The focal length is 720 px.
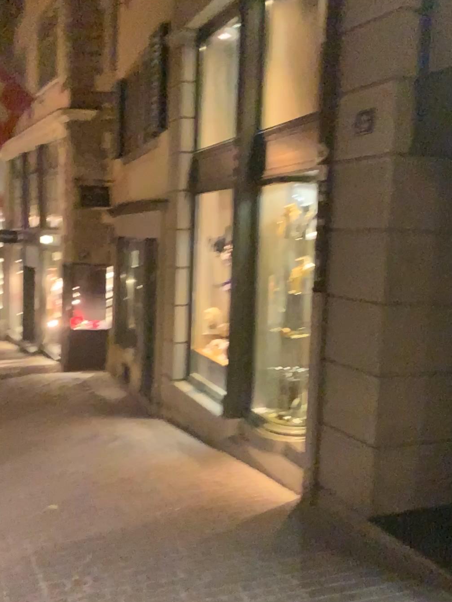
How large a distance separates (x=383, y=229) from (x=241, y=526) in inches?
85.2

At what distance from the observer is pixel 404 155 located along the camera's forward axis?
455 centimetres

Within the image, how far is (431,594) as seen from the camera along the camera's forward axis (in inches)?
146

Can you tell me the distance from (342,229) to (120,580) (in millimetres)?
2631

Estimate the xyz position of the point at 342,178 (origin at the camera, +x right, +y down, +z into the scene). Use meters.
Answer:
(0.79, -0.82, 4.83)

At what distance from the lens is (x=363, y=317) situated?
15.6ft

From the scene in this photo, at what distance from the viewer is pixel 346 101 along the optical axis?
474 centimetres

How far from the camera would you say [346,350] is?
4941 millimetres

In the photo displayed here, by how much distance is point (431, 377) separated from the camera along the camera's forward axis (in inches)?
191

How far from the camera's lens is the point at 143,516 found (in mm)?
4949

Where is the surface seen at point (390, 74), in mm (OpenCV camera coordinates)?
(1034, -1425, 4523)

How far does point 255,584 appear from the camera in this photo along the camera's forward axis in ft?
12.6

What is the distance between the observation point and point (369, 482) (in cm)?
477

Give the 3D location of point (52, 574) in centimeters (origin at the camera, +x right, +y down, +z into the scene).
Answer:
(-96, 151, 398)
